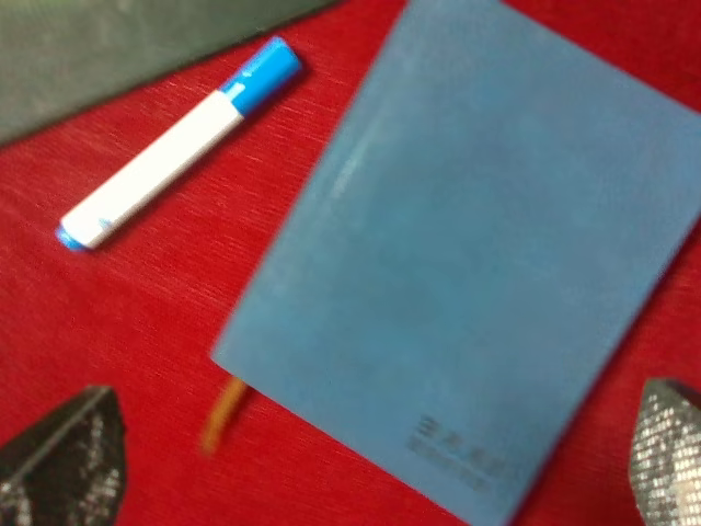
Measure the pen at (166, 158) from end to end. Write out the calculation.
True size: about 14.3 cm
Opposite edges: (65, 244), (294, 50)
Apparent size = sqrt((294 - 65)^2 + (244 - 50)^2) = 300 px
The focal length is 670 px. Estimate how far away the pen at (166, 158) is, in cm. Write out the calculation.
Distance from the camera = focal length * true size / apparent size = 670 * 14.3 / 300 = 31.9 cm
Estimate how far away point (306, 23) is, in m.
0.327
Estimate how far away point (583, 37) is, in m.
0.318
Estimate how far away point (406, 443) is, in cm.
31.4
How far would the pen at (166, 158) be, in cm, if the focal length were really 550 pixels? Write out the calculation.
Distance from the camera = focal length * true size / apparent size = 550 * 14.3 / 300 = 26.2 cm
